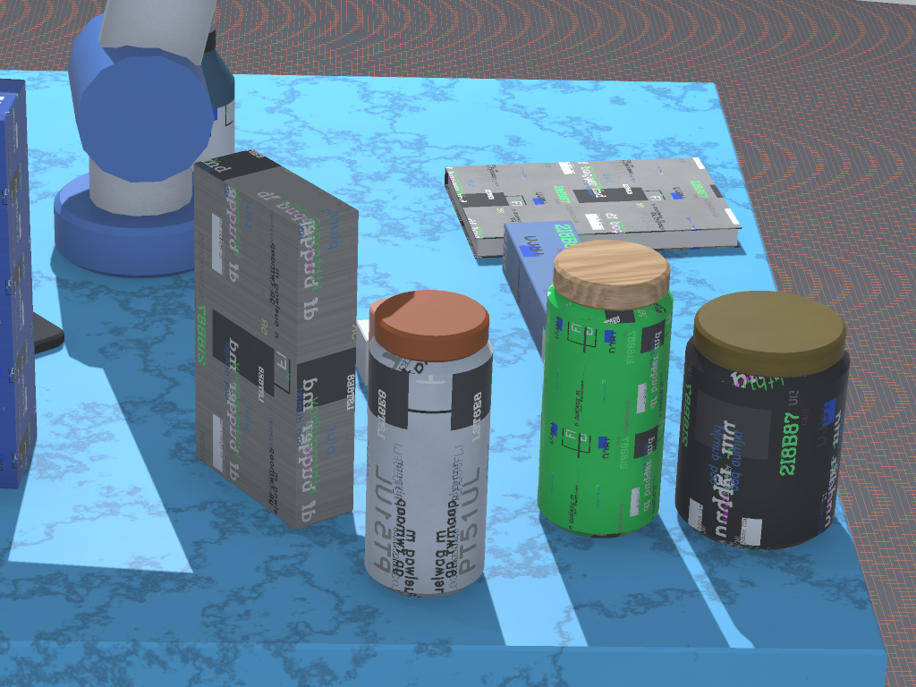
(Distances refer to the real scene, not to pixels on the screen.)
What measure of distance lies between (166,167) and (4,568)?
0.390 metres

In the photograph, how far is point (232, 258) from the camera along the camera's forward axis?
1628 millimetres

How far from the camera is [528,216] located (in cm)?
200.3

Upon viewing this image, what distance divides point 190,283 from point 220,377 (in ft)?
0.877

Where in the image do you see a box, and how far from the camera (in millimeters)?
(275, 335), 1610 millimeters

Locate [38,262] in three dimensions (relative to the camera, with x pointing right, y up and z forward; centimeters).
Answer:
(-27.1, 5.2, 194.9)

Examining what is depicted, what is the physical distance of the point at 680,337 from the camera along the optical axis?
1.878m

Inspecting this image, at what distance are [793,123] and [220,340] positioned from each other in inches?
107.45

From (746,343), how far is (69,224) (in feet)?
1.732

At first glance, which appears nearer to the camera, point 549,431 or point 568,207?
point 549,431

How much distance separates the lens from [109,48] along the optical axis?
1.896 m

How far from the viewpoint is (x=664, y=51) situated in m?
4.552

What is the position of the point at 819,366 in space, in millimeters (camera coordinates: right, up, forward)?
(192, -12, 1598)

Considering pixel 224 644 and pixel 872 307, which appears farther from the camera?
pixel 872 307

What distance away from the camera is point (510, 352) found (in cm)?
185.1

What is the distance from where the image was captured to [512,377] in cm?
182.0

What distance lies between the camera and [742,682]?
5.105 ft

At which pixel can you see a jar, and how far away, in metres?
[762, 419], 1.600 metres
